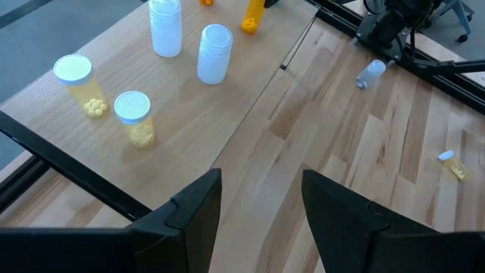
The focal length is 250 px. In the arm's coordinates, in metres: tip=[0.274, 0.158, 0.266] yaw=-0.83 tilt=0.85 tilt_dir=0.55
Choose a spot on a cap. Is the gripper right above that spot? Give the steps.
Cap: pixel (216, 40)
Where the gripper would land: (211, 240)
Error right in the picture ≈ -0.024 m (measured parallel to the ground, though from here the point appears right of the landing spot)
Error up in the picture ≈ 0.164 m
Picture right, in the arm's axes = (cos(yaw), sin(yaw)) = (cos(-0.83), sin(-0.83)) = (0.675, -0.738)
Picture up, in the arm's axes = (-sin(yaw), cos(yaw)) = (0.738, 0.675)
Move = error right × picture right + error up × picture up = -0.024 × (0.675, -0.738) + 0.164 × (0.738, 0.675) = (0.105, 0.128) m
Goal = tip + move = (0.274, 0.158) + (0.105, 0.128) = (0.379, 0.286) m
Distance to move = √(0.105² + 0.128²) = 0.166 m
Lined up (within 0.02 m)? 0.166 ≥ 0.02, so no
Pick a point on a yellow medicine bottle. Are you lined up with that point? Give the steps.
Yellow medicine bottle: pixel (132, 102)
Where the gripper would land: (211, 240)
Error right in the picture ≈ -0.085 m
Error up in the picture ≈ 0.079 m
Picture right, in the arm's axes = (cos(yaw), sin(yaw)) = (cos(-0.83), sin(-0.83)) = (0.675, -0.738)
Picture up, in the arm's axes = (-sin(yaw), cos(yaw)) = (0.738, 0.675)
Move = error right × picture right + error up × picture up = -0.085 × (0.675, -0.738) + 0.079 × (0.738, 0.675) = (0.001, 0.116) m
Goal = tip + move = (0.274, 0.158) + (0.001, 0.116) = (0.275, 0.274) m
Distance to move = √(0.001² + 0.116²) = 0.116 m
Lined up (within 0.02 m)? 0.116 ≥ 0.02, so no
